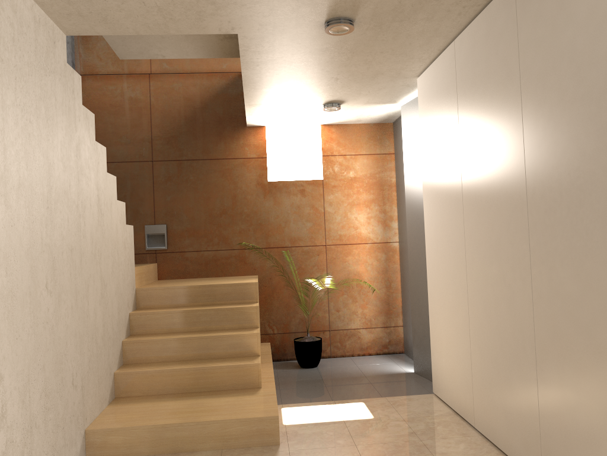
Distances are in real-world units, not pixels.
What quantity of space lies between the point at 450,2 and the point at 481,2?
0.57ft

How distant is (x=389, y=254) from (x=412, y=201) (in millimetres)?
1086

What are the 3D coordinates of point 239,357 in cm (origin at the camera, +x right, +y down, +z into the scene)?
(-49, 101, 408)

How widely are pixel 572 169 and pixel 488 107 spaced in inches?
34.7

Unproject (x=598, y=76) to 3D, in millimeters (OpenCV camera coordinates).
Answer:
(1118, -574, 1994)

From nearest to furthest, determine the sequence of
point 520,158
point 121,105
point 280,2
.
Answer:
point 520,158, point 280,2, point 121,105

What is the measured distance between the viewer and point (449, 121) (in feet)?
11.6

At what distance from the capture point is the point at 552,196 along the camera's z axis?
91.9 inches

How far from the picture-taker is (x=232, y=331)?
4.26m

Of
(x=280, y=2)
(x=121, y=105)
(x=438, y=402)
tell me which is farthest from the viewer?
(x=121, y=105)

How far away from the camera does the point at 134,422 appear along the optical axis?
10.5 ft

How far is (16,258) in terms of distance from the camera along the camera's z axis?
7.64 feet

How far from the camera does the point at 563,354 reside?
231cm

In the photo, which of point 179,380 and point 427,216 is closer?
point 179,380

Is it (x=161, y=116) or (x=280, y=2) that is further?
(x=161, y=116)

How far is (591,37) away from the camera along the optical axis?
2.03m

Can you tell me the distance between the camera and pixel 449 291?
3.66m

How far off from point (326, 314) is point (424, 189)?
2.11 metres

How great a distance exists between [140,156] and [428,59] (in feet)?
10.5

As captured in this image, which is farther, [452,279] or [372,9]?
[452,279]

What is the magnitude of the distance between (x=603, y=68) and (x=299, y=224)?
3.93m

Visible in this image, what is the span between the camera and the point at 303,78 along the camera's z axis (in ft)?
13.4

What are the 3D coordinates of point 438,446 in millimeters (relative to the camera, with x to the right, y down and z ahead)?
(793, 1278, 3076)
